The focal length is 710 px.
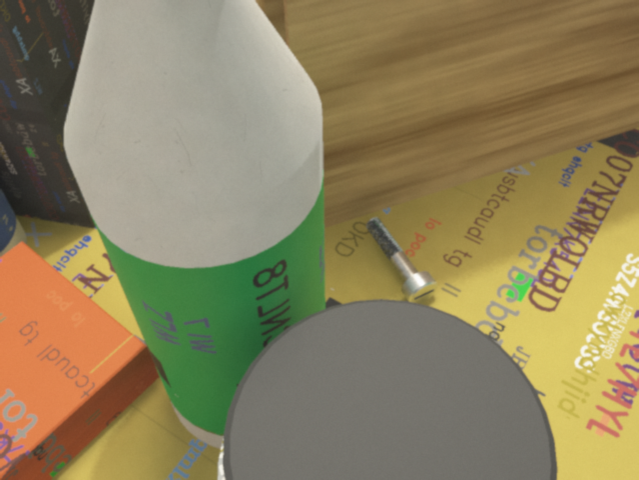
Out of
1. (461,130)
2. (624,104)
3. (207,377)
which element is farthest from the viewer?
(624,104)

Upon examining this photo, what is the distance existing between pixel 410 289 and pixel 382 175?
0.192 feet

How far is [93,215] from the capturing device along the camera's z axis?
186 millimetres

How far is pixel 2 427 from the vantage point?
0.855 feet

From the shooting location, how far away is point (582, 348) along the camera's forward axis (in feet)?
1.014

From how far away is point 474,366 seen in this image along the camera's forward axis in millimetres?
183

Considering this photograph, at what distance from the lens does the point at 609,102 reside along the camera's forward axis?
0.363 m

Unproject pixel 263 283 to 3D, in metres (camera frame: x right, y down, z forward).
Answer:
(-0.016, 0.012, 0.195)

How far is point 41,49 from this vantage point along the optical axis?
282 millimetres

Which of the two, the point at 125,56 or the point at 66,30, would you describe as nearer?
the point at 125,56

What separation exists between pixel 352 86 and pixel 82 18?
124mm

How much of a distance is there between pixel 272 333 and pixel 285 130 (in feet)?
0.243

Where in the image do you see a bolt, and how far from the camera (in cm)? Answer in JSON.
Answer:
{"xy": [412, 279], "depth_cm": 31.5}

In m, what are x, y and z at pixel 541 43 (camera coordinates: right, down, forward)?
(0.097, -0.086, 0.310)

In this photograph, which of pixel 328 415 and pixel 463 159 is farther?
pixel 463 159

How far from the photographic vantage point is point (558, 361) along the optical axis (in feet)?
1.002

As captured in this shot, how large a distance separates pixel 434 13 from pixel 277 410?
171 millimetres

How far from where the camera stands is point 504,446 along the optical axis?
170 millimetres
